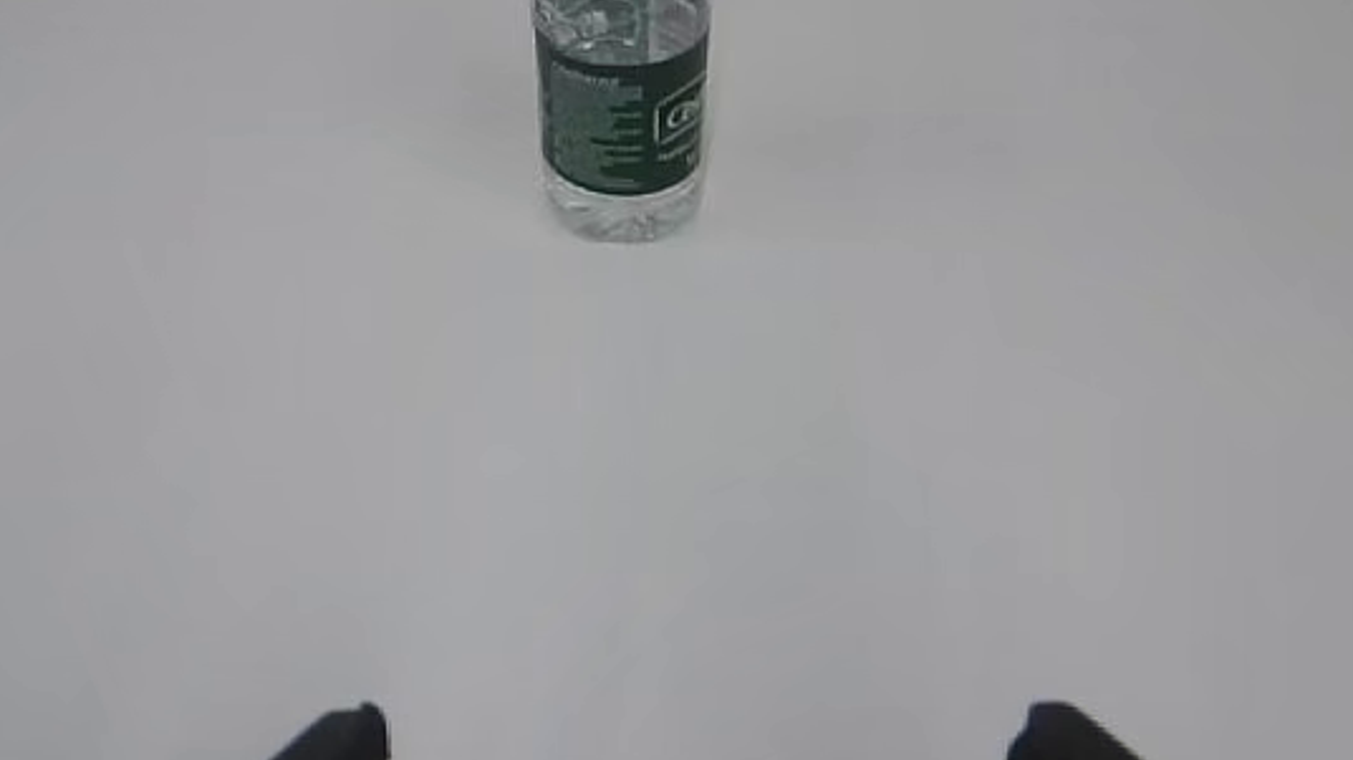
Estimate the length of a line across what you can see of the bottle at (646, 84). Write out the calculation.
True size: about 5.5 cm
Endpoints: (541, 84), (705, 84)
Apparent size = 705 - 541 = 164 px
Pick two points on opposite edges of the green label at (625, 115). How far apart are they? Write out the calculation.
True size: about 5.5 cm
Endpoints: (542, 114), (701, 116)
Apparent size = sqrt((701 - 542)^2 + (116 - 114)^2) = 159 px
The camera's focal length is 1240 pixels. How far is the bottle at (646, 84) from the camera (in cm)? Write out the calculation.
Distance from the camera = focal length * true size / apparent size = 1240 * 5.5 / 164 = 41.6 cm
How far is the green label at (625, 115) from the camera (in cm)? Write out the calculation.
Distance from the camera = focal length * true size / apparent size = 1240 * 5.5 / 159 = 42.9 cm
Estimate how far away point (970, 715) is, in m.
0.37
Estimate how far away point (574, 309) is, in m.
0.46
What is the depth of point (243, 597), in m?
0.38
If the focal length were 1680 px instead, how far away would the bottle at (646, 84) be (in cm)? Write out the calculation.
Distance from the camera = focal length * true size / apparent size = 1680 * 5.5 / 164 = 56.3 cm
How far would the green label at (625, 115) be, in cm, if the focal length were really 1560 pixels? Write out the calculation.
Distance from the camera = focal length * true size / apparent size = 1560 * 5.5 / 159 = 54.0 cm
